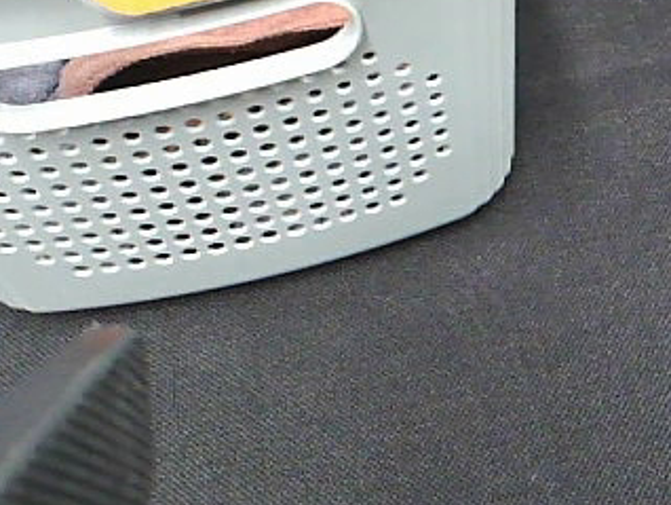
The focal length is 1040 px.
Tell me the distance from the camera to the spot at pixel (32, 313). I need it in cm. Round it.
45
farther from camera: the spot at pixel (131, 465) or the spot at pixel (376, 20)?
spot at pixel (376, 20)
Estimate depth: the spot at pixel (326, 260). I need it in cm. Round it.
43
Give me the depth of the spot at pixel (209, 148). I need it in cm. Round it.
36
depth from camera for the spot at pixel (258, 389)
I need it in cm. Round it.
41
